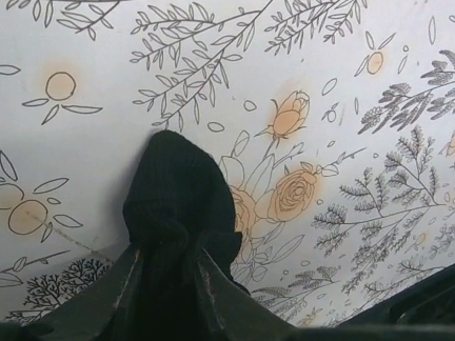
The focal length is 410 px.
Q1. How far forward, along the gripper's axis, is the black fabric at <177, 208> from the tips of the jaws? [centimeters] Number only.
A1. 0.6

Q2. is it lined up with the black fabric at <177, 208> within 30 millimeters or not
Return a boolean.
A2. true

